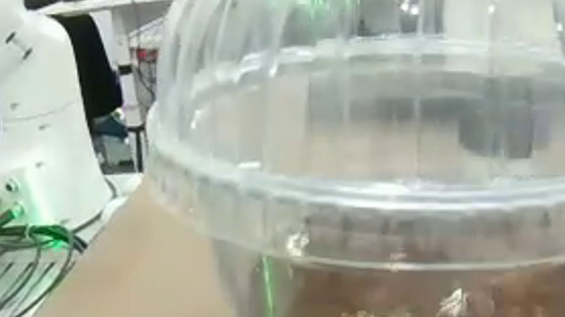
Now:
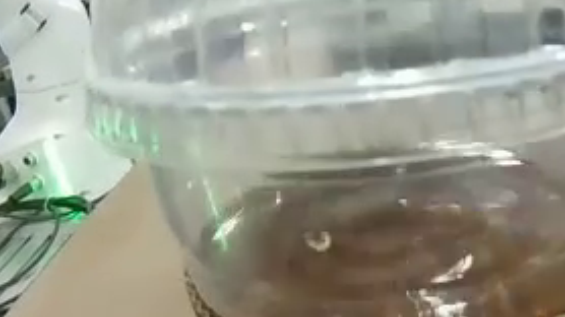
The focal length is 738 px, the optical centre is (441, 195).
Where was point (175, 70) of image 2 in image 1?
moved
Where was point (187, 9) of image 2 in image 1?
moved
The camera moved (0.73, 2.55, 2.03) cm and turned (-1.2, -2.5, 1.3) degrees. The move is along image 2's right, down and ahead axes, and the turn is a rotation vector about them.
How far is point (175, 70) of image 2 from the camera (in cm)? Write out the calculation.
Match in image 1: it moved, so can't triangulate
Estimated depth ≈ 8.4 cm
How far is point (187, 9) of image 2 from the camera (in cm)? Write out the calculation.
Match in image 1: it moved, so can't triangulate
Estimated depth ≈ 8.4 cm
